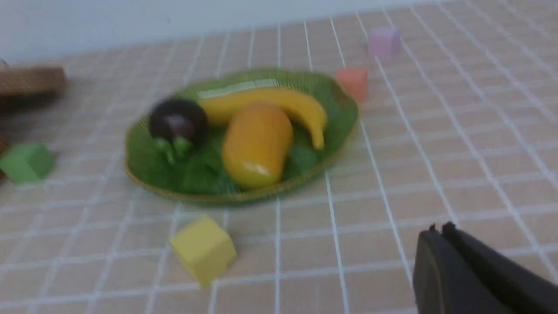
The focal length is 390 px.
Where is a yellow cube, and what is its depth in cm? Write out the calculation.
Location: (202, 244)
Edges: (185, 227), (224, 271)
Span in pixels = sqrt((224 - 185)**2 + (271 - 227)**2) = 59 px
Real span ~ 4.6 cm
Distance from the camera = focal length * real span / span in pixels = 390 * 4.6 / 59 = 30.4 cm
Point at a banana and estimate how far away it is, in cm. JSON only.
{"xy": [305, 111], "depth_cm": 42.6}
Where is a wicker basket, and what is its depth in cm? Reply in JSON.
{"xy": [33, 80], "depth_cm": 53.3}
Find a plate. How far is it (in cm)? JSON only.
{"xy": [194, 181], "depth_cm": 41.1}
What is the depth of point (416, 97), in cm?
48.1
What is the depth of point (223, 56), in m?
0.667
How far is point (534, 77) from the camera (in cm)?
47.7
